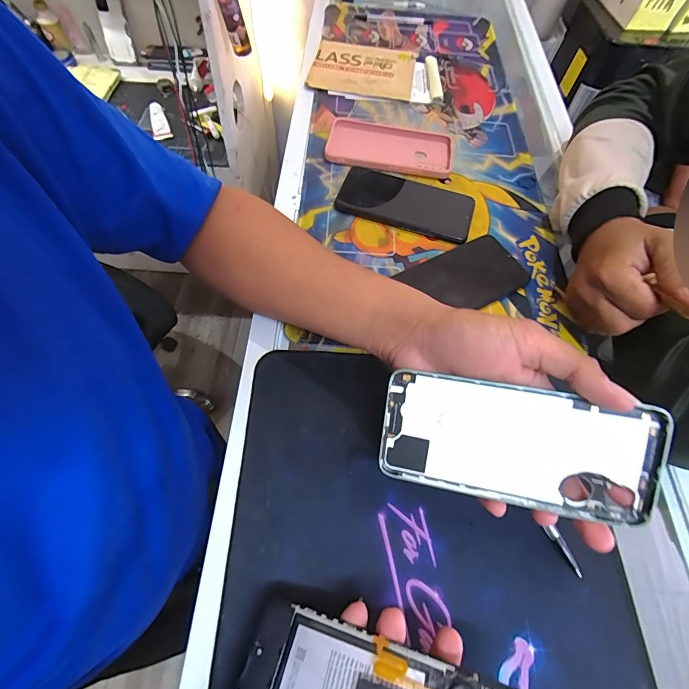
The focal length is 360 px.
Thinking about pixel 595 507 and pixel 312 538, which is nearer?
pixel 595 507

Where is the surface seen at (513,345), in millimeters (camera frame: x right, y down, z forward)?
(101, 1, 217)

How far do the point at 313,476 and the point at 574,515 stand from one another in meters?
0.183

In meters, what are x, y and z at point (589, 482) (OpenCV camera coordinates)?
(0.154, 0.087, 0.228)

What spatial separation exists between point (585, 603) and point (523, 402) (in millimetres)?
162

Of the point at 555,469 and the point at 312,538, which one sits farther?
the point at 312,538

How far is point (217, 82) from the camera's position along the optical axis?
721mm

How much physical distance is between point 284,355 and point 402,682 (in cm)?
24.2

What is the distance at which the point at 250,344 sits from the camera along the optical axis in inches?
13.69

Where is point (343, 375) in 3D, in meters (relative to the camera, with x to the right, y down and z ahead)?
(-0.001, 0.029, 0.337)

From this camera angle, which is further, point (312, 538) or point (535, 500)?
point (312, 538)

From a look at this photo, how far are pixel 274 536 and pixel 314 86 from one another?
0.576 meters

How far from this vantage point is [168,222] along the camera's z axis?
277mm

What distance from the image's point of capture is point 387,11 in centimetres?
62.1

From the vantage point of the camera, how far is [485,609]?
0.844 feet

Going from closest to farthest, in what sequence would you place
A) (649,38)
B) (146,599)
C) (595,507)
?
1. (595,507)
2. (146,599)
3. (649,38)

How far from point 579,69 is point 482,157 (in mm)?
649

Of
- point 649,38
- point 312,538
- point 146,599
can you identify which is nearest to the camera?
point 312,538

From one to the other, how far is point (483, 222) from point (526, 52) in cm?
41.8

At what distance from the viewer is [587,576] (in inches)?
10.47

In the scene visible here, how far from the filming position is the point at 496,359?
223 mm

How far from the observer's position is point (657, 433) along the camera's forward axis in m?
0.216

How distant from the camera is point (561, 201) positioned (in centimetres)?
40.0
